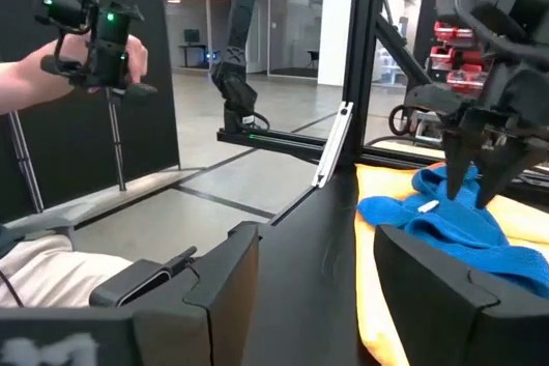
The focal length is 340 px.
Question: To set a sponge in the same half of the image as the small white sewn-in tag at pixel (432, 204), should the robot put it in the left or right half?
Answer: right

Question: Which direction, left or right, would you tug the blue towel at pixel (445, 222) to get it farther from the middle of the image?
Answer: right

